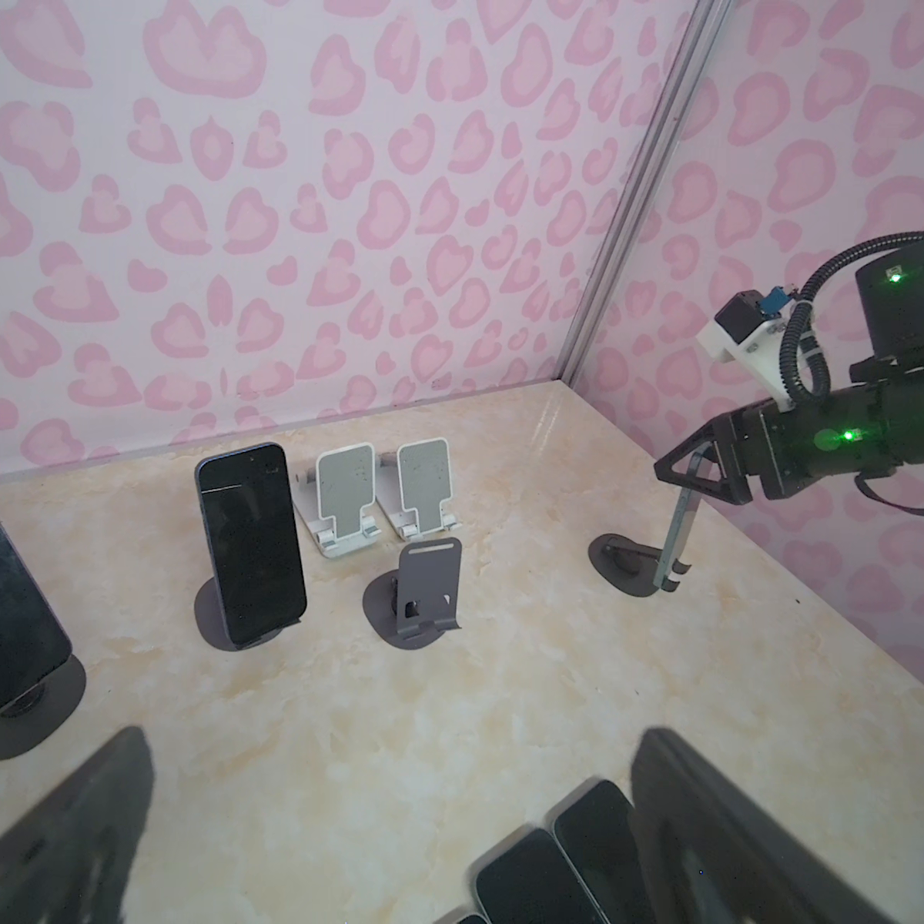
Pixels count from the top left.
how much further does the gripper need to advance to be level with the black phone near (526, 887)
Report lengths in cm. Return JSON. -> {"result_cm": 13.2}
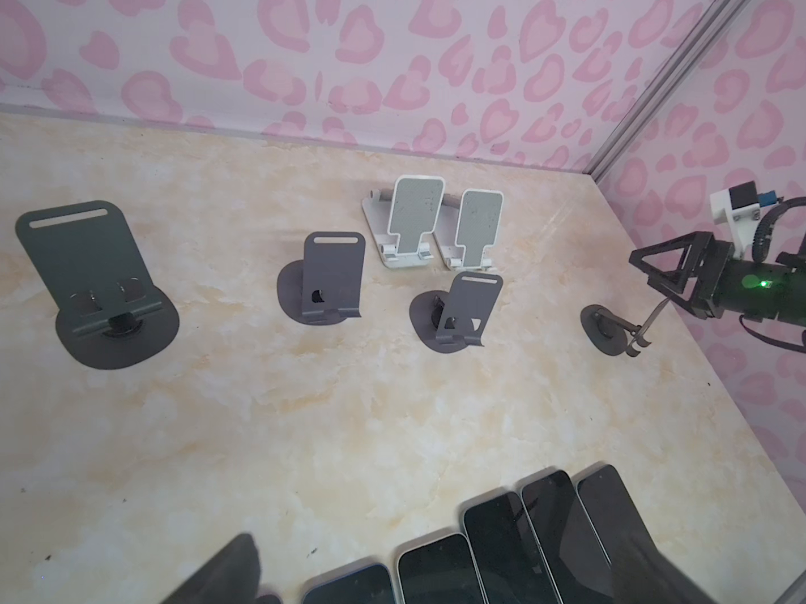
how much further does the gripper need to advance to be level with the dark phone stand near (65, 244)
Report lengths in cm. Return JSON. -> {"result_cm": 20.2}
